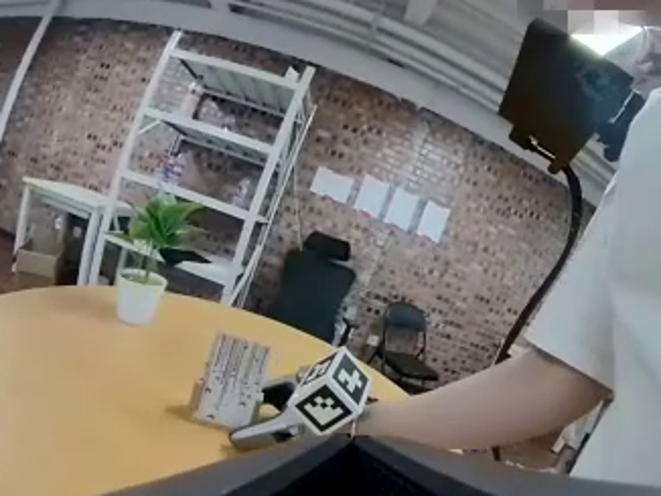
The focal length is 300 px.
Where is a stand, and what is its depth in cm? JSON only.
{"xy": [234, 379], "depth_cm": 44.6}
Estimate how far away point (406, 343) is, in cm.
297.1
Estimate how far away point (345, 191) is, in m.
2.712
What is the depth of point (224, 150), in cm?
245.6
